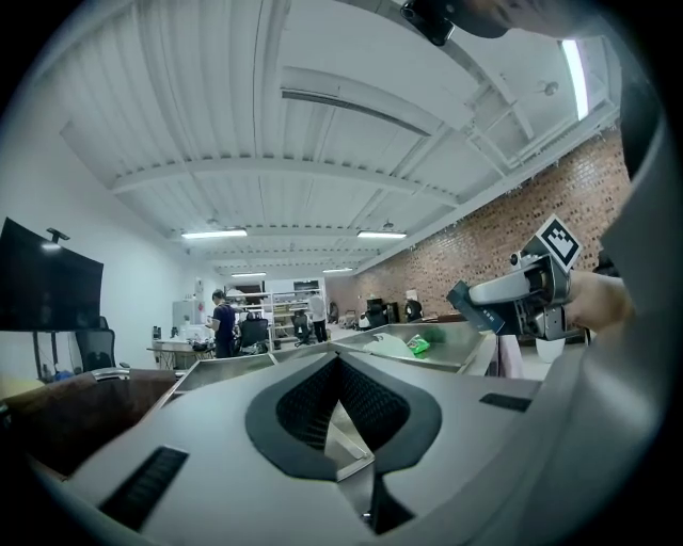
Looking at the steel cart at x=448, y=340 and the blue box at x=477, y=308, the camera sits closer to the blue box.
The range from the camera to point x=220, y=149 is one hundred twenty-seven centimetres.
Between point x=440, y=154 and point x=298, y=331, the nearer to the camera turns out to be point x=440, y=154.
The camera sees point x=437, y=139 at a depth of one hundred forty-six centimetres.
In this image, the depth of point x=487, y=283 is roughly fifteen centimetres.
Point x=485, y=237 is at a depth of two hundred eighty-one centimetres.
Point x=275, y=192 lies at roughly two hundred twenty centimetres from the camera.
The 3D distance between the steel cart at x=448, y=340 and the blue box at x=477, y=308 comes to forty-five centimetres.
